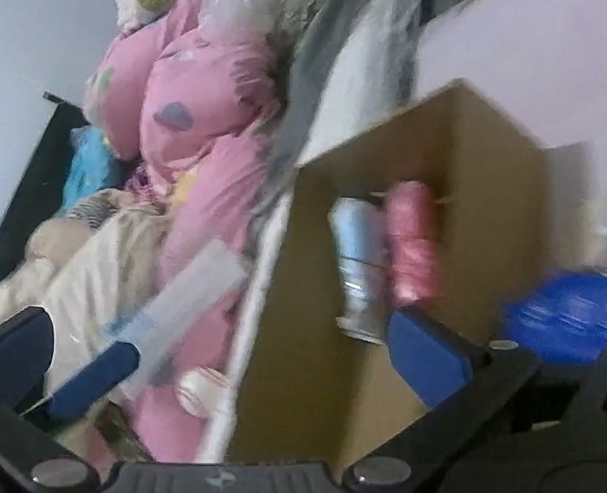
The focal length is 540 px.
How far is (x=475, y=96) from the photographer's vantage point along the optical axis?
356mm

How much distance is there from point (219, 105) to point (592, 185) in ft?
1.909

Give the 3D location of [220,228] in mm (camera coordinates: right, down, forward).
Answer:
(-102, -22, 677)

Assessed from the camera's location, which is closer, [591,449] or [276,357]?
[591,449]

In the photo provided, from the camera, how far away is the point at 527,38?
18.48 inches

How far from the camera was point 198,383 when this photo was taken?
0.592 m

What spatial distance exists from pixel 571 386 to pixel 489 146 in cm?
29.6

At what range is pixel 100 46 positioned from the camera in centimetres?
259.6

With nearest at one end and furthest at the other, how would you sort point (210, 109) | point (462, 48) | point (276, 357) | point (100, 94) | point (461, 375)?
point (461, 375)
point (276, 357)
point (462, 48)
point (210, 109)
point (100, 94)

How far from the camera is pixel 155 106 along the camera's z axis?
0.834 metres

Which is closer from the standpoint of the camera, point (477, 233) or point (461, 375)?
point (461, 375)

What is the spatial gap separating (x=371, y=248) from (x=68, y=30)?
2.650 metres

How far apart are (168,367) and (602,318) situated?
0.497 meters

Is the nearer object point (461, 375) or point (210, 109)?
point (461, 375)

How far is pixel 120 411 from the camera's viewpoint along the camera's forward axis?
0.646 metres

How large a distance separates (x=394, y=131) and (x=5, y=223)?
2.193 m

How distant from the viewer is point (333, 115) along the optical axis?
61.2 cm

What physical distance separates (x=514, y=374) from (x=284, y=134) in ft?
2.036

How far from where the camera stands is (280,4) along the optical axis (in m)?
0.886

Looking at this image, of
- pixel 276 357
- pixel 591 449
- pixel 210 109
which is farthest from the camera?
pixel 210 109

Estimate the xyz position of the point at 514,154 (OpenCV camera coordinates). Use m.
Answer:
(0.151, -0.061, 0.369)

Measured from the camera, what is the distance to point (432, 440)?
0.226 ft

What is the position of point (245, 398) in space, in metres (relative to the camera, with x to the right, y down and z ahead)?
(-0.045, 0.128, 0.447)
